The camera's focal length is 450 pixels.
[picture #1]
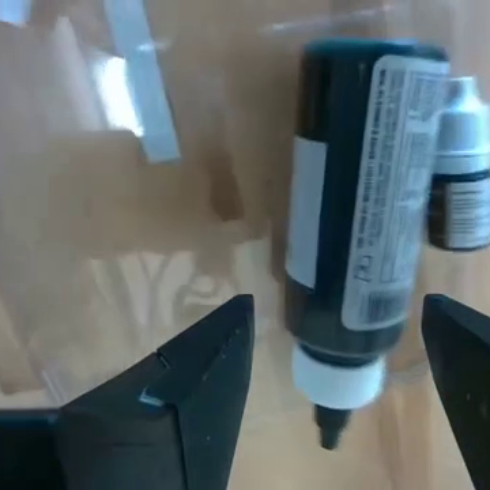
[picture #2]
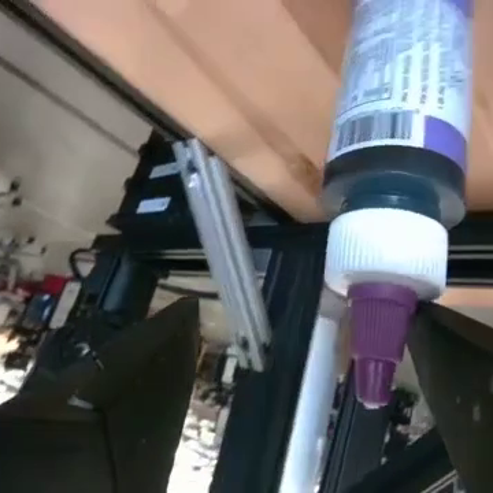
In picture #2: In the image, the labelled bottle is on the right.
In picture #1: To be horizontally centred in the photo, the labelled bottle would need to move left.
